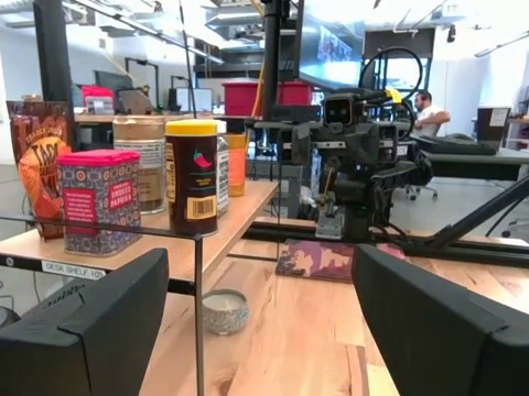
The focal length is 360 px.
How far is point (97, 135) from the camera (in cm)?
374.7
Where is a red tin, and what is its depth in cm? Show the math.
Pixel: (99, 204)
Edge pixels: (63, 204), (138, 201)
Span in pixels = sqrt((138 - 63)^2 + (204 - 201)^2) = 75 px
Physical span ≈ 6.1 cm
Depth = focal length * physical span / span in pixels = 360 * 6.1 / 75 = 29.3 cm
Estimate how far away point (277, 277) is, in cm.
58.7
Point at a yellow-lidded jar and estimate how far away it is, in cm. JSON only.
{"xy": [193, 176], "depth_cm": 32.5}
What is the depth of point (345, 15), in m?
1.24
